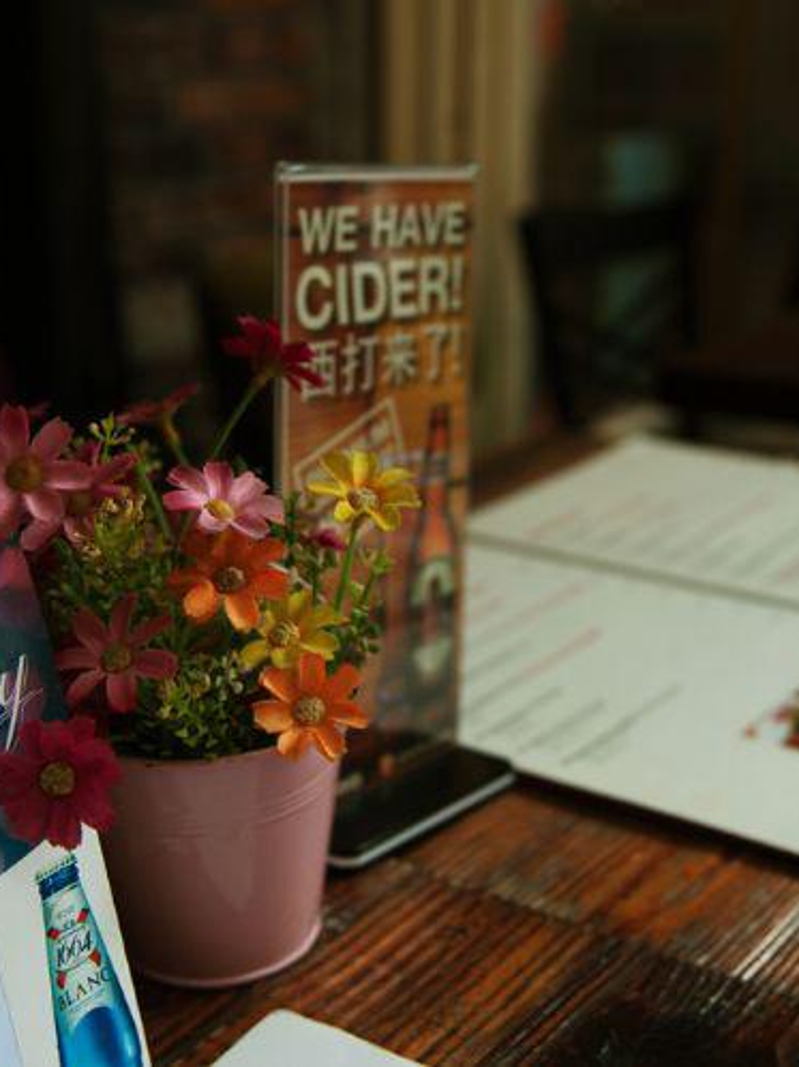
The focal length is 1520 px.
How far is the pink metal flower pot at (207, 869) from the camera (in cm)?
63.2
